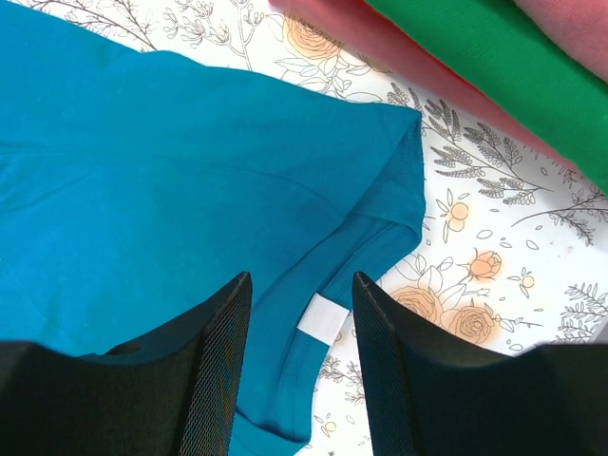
You're trying to reach the cloth at [486, 40]. Move left or right?
a. right b. left
-> a. right
What is the projected distance from the fingertips to the cloth at [486, 40] along the approach direction?
a. 2 cm b. 1 cm c. 3 cm d. 7 cm
-> d. 7 cm
